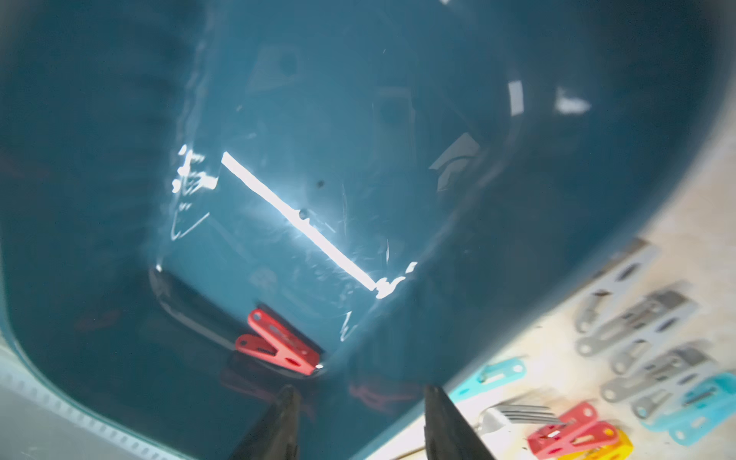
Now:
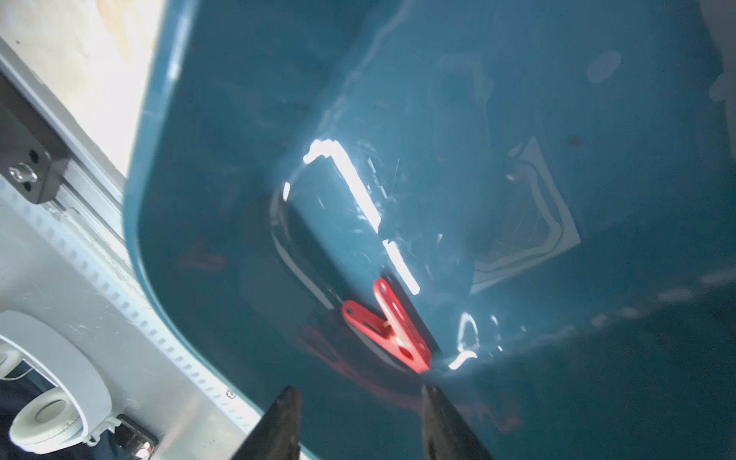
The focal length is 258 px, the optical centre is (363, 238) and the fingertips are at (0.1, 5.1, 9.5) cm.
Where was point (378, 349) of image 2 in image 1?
[275, 367]
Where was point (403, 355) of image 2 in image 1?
[292, 365]
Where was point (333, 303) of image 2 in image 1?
[233, 342]
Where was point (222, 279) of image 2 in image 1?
[122, 336]
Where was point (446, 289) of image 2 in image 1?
[317, 302]
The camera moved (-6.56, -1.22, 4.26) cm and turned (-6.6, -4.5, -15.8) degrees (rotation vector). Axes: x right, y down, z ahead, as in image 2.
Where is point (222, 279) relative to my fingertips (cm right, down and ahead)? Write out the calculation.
Match in image 1: (122, 336)
Lens distortion: small
With the camera's turn undone = (122, 336) rotated by (6.6, 4.5, 15.8) degrees = (150, 239)
Disparity in x = 150 - 222 = -72 px
Pixels from centre = 150 - 363 = -213 px
Depth = (focal length * move right - pixels from centre * move ahead) / disparity = (258 * (-6.56) - (-213) * 4.26) / (-72) = (-1692.48 - (-907.38)) / (-72) = -785.1 / (-72) = 10.9 cm
Right of the camera = (x - centre x) * depth / focal length = (222 - 363) * 10.9 / 258 = -6.0 cm
Down from the camera = (y - centre y) * depth / focal length = (279 - 238) * 10.9 / 258 = 1.7 cm
Offset = (right, down, depth) - fingertips = (-6.0, 1.7, 10.9) - (0.1, 5.1, 9.5) = (-6.1, -3.4, 1.4) cm
Between the fingers? no
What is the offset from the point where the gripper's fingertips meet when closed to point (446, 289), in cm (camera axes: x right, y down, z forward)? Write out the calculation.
Match in image 1: (317, 302)
Lens distortion: small
With the camera's turn undone = (317, 302) rotated by (6.6, 4.5, 15.8) degrees = (327, 259)
Disparity in x = 327 - 446 = -119 px
Pixels from centre = 327 - 363 = -36 px
Depth = (focal length * move right - pixels from centre * move ahead) / disparity = (258 * (-6.56) - (-36) * 4.26) / (-119) = (-1692.48 - (-153.36)) / (-119) = -1539.12 / (-119) = 12.9 cm
Right of the camera: about 4.1 cm
Down from the camera: about 2.4 cm
Offset = (right, down, depth) - fingertips = (4.1, 2.4, 12.9) - (0.1, 5.1, 9.5) = (4.0, -2.7, 3.4) cm
Between the fingers? no
